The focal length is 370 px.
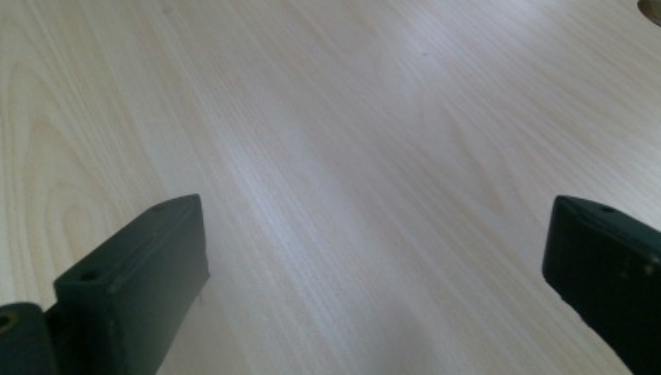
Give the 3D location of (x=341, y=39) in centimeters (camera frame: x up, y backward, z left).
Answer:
(9.3, -23.1, -0.7)

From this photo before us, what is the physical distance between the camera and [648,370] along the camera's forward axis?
66 millimetres

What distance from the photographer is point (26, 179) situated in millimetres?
159

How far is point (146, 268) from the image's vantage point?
0.07 metres

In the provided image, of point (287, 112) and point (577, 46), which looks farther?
point (577, 46)

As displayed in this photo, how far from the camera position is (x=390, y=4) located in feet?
0.84

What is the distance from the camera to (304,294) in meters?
0.15

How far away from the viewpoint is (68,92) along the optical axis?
18.4 centimetres

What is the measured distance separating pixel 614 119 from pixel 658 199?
5.7 cm

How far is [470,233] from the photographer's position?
17.0 cm

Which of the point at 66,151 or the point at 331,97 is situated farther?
the point at 331,97

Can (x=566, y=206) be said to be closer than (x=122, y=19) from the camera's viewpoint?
Yes

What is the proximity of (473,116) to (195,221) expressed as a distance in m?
0.17

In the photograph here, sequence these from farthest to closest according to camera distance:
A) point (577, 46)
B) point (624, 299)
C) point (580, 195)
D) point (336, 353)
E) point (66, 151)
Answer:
1. point (577, 46)
2. point (580, 195)
3. point (66, 151)
4. point (336, 353)
5. point (624, 299)

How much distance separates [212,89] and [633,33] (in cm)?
31.5

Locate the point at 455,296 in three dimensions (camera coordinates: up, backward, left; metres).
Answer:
(-0.046, -0.154, -0.053)

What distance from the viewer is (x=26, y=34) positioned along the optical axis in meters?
0.20

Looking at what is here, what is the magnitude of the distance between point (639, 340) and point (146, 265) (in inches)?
3.64

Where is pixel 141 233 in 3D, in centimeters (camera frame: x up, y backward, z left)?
(-0.9, -7.5, 3.8)

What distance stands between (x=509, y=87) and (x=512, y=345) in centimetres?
15.4

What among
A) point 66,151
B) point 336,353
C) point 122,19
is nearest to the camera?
point 336,353

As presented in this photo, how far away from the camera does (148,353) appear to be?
7.0 centimetres

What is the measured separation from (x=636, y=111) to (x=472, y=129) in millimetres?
121
